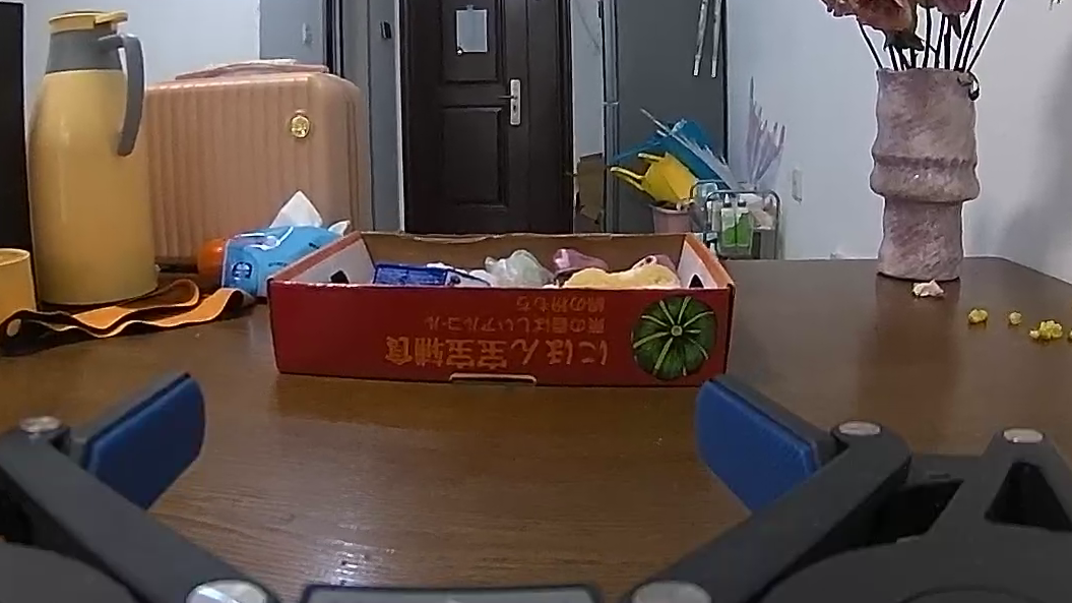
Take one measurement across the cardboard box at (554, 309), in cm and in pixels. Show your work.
Real size ≈ 32.2 cm
Endpoints: (270, 308), (731, 311)
Size in pixels = √((731 - 270)² + (311 - 308)²) = 461 px
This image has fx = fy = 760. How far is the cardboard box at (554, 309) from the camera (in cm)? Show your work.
Distance from the camera = focal length · real size / size in pixels = 760 · 32.2 / 461 = 53.1 cm
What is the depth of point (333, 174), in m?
0.87
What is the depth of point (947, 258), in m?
0.73
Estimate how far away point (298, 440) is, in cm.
42.6
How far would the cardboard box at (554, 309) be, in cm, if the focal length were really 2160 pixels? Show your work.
Distance from the camera = focal length · real size / size in pixels = 2160 · 32.2 / 461 = 150.9 cm
